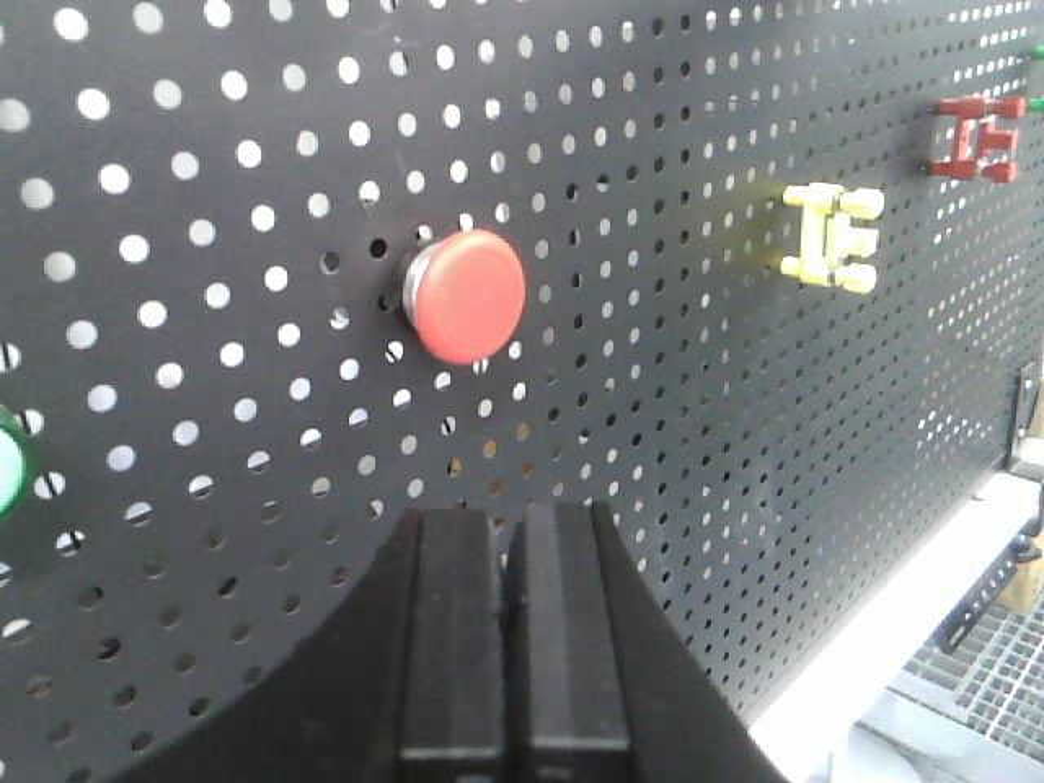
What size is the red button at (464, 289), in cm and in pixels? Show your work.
Actual span ≈ 3.7 cm
Endpoints: (439, 242), (497, 351)
Span in the image = sqrt((497 - 439)^2 + (351 - 242)^2) = 123 px
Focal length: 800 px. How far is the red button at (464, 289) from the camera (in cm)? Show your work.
Depth = focal length * actual span / span in the image = 800 * 3.7 / 123 = 24.1 cm
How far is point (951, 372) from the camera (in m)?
0.55
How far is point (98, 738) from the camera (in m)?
0.21
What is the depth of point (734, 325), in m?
0.37
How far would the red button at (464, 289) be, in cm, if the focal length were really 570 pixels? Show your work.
Depth = focal length * actual span / span in the image = 570 * 3.7 / 123 = 17.1 cm
